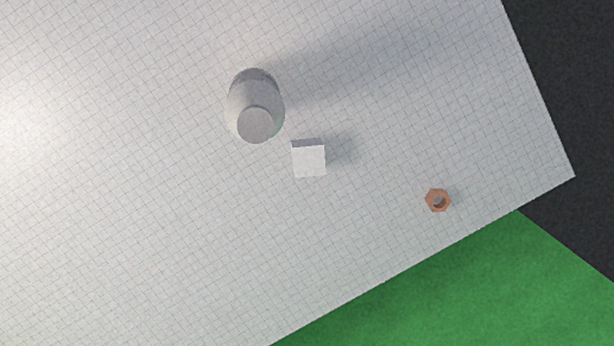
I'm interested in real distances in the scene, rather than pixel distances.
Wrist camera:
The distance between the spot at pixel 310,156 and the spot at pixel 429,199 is 16.1 cm.
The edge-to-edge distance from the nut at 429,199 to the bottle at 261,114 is 21.6 cm.
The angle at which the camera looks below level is 72 deg.
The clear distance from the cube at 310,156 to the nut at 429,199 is 13.4 cm.
